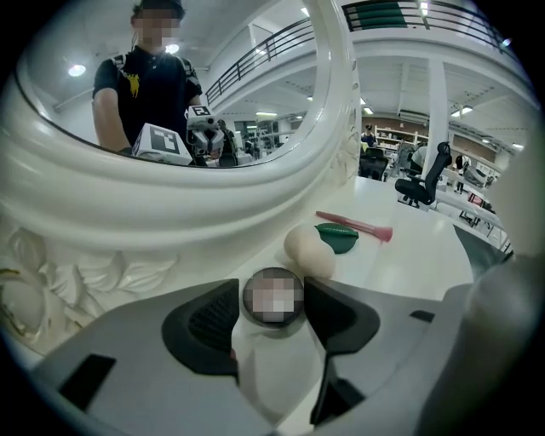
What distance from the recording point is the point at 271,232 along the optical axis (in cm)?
15.2

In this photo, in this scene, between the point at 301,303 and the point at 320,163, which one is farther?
the point at 320,163

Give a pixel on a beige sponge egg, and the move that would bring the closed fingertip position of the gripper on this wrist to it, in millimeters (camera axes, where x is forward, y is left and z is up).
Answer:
[309, 249], offset (-3, -26, 24)

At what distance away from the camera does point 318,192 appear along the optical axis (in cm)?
21.0

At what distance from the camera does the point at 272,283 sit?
0.296 ft

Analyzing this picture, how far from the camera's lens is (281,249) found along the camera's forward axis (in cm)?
15.0

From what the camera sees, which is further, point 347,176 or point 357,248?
point 347,176

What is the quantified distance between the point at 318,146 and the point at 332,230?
10.7 centimetres

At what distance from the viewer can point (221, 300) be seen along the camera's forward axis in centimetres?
6.4

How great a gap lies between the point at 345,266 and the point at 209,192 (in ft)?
0.468

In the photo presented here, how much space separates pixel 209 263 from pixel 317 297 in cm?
9.0

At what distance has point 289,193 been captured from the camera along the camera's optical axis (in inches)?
4.92

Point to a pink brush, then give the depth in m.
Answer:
(352, 224), 0.164 m

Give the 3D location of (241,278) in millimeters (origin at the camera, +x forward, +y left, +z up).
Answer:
(123, 30, -66)

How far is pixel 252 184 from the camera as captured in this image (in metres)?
0.092

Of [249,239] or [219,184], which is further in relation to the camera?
[249,239]

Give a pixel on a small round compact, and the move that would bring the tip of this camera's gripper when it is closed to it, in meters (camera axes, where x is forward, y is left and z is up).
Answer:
(272, 297), offset (-0.027, 0.006, -0.006)

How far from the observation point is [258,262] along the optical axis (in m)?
0.138

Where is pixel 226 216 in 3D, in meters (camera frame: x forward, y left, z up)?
(0.084, 0.030, -0.001)

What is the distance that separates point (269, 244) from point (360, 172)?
2761 mm
